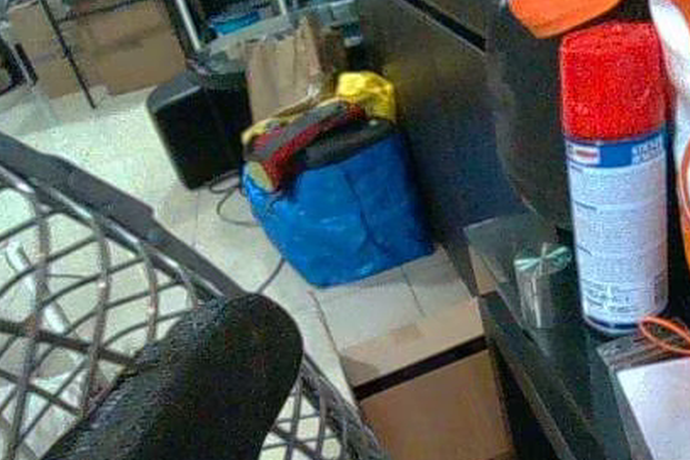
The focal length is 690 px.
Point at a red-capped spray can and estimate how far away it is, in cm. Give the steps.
Pixel: (619, 181)
Endpoints: (610, 22), (624, 331)
Size in the image = sqrt((624 - 610)^2 + (331 - 22)^2) = 309 px
Physical size ≈ 18.8 cm
Depth = focal length * physical size / size in the image = 690 * 18.8 / 309 = 42.0 cm
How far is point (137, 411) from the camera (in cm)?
6.9
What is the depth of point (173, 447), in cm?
6.9
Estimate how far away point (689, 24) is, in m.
0.320
